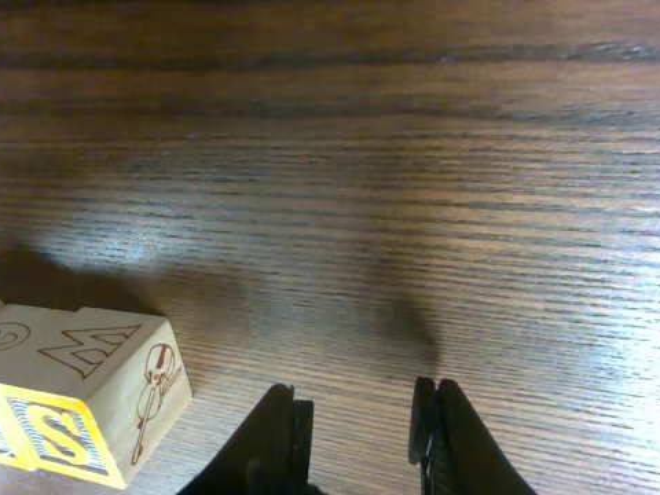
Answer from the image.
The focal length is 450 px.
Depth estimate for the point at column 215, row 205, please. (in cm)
The point at column 215, row 205 sits 9.9 cm from the camera.
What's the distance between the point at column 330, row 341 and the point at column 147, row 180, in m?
The distance of the point at column 330, row 341 from the point at column 147, row 180 is about 0.056 m.
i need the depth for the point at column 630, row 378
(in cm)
From the lens, the point at column 630, row 378 is about 8.9 cm away.
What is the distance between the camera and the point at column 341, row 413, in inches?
From where the picture was taken, the point at column 341, row 413 is about 4.6 in away.
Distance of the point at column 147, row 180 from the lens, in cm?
In camera coordinates, the point at column 147, row 180 has a depth of 10.1 cm.
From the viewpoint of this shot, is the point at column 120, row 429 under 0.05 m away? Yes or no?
no
